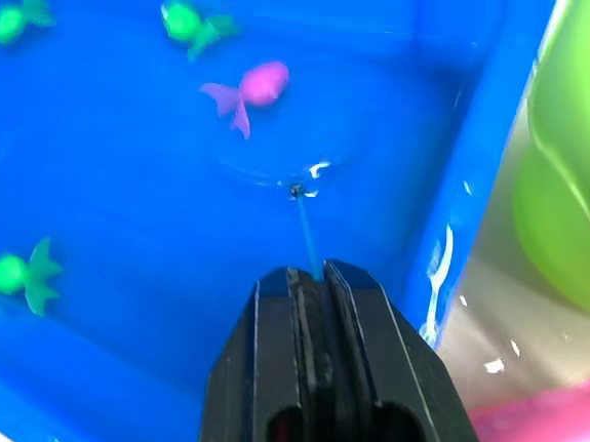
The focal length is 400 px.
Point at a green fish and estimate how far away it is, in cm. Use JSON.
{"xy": [21, 275], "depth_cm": 16.8}
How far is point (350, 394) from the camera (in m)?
0.060
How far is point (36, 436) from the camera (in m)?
0.096
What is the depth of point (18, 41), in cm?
21.7
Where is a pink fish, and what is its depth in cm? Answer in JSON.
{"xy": [256, 85], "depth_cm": 17.6}
